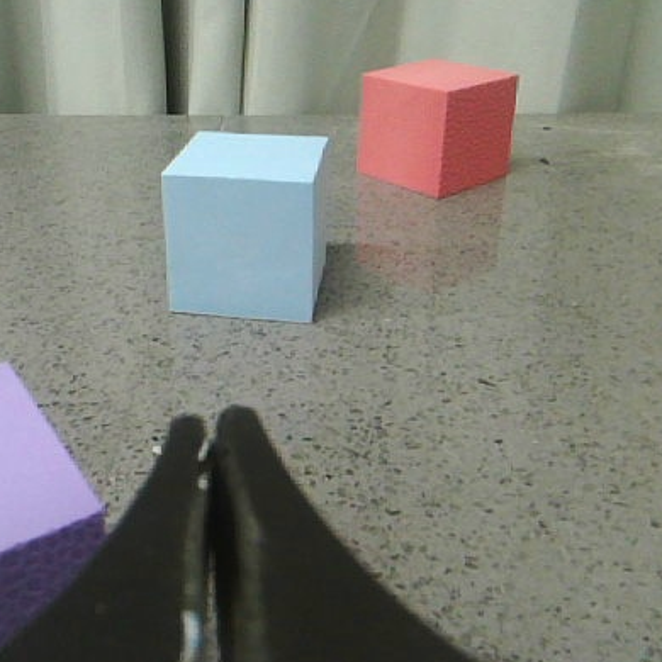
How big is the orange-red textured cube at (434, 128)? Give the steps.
Actual size ≈ 8.2 cm
Opposite edges: (361, 121), (509, 136)
Apparent size = √((509 − 361)² + (136 − 121)²) = 149 px
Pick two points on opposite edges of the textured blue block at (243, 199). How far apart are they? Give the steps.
Actual size ≈ 7.9 cm
Opposite edges: (238, 316), (247, 135)
Apparent size = √((247 − 238)² + (316 − 135)²) = 181 px
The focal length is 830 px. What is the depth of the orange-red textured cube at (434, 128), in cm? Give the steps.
Distance = focal length × actual size ÷ apparent size = 830 × 8.2 ÷ 149 = 45.7 cm
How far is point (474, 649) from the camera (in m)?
0.193
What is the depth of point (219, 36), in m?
0.607
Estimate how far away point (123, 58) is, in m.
0.619
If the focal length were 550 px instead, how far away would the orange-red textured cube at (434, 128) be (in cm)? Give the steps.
Distance = focal length × actual size ÷ apparent size = 550 × 8.2 ÷ 149 = 30.3 cm
